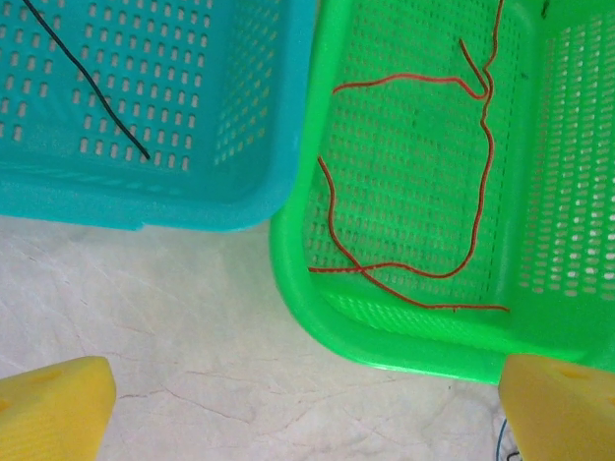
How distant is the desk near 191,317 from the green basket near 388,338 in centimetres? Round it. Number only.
13
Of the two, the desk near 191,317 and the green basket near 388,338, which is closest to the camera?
green basket
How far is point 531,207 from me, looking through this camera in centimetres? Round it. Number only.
33
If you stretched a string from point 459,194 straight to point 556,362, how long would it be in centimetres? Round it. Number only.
26
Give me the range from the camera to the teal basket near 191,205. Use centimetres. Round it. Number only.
16
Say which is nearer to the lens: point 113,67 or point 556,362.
point 556,362
